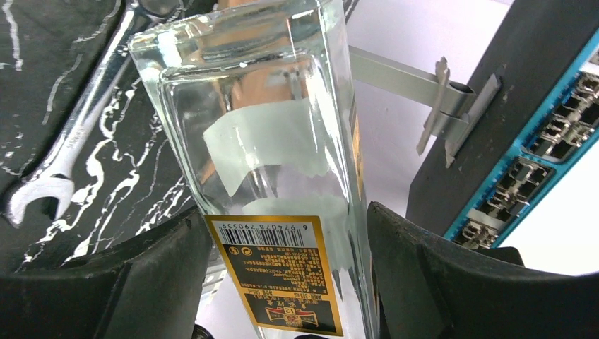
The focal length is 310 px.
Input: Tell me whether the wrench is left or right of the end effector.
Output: left
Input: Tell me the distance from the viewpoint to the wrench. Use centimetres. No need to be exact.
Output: 22
